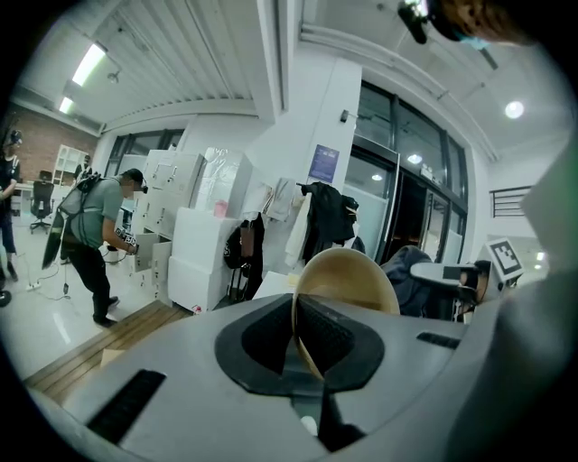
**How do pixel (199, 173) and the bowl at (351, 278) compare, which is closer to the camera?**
bowl at (351, 278)

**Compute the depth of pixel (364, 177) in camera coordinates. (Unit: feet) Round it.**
6

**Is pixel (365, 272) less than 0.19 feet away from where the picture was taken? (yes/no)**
No.

